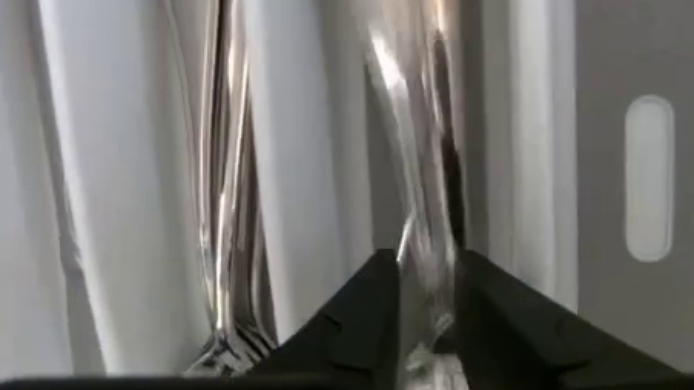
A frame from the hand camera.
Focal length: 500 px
Point 439,36 appears at a camera distance of 0.131 meters.
Comparing how far point 465,120 and point 375,301 are from the camera, the nearer is point 375,301.
Of the two, point 229,343 and point 439,0, the farther is point 229,343.
